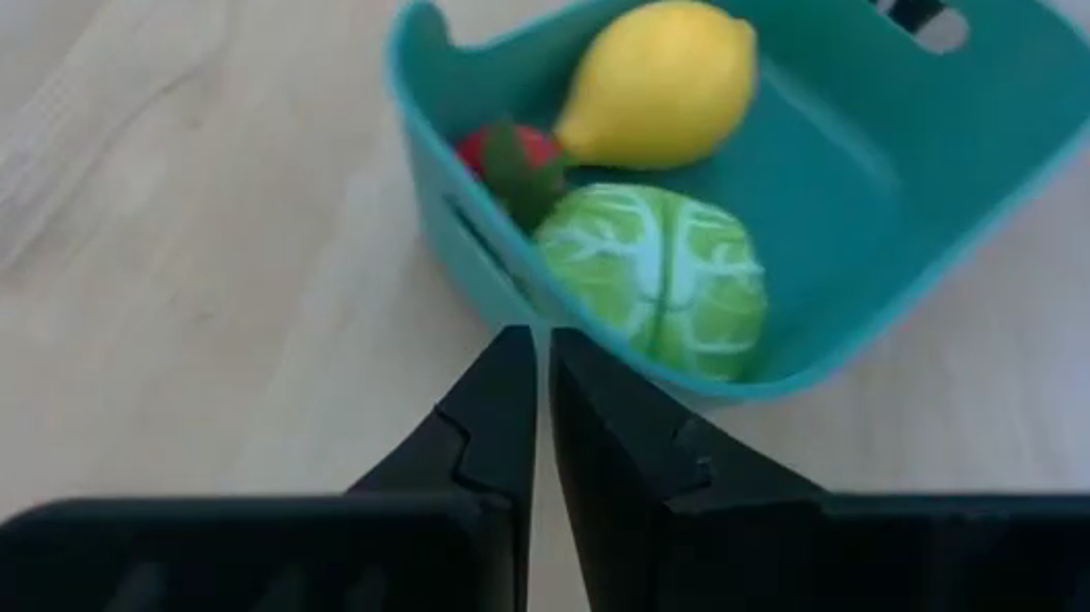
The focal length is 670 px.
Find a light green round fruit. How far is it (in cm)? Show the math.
Pixel: (648, 251)
Opposite edges: (551, 216), (762, 322)
Size in the image = √((762 − 551)² + (322 − 216)²) = 236 px
Real size ≈ 5.1 cm
Depth = focal length × real size / size in the image = 670 × 5.1 / 236 = 14.5 cm
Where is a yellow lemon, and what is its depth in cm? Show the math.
Pixel: (667, 73)
Opposite edges: (633, 167), (694, 2)
Size in the image = √((694 − 633)² + (167 − 2)²) = 176 px
Real size ≈ 4.4 cm
Depth = focal length × real size / size in the image = 670 × 4.4 / 176 = 16.8 cm
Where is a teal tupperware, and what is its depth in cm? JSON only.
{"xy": [896, 139], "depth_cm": 19.3}
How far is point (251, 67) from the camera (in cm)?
19.6
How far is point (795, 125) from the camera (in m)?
0.204
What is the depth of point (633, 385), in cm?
8.3
